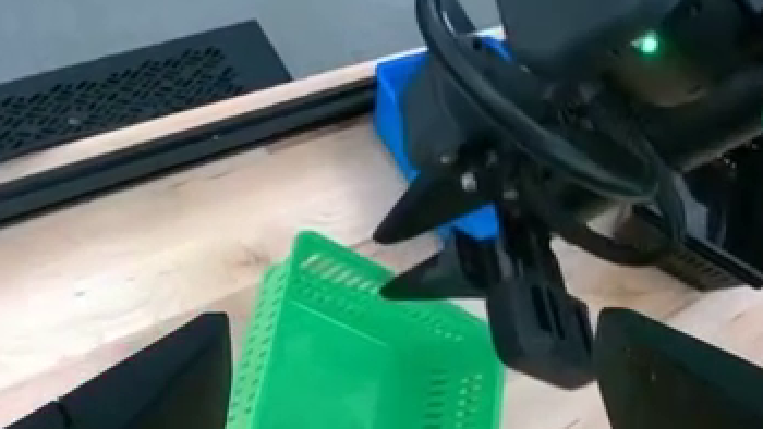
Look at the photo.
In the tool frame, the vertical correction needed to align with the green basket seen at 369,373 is 7.1 in down.
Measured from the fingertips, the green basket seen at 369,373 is 13.1 in away.
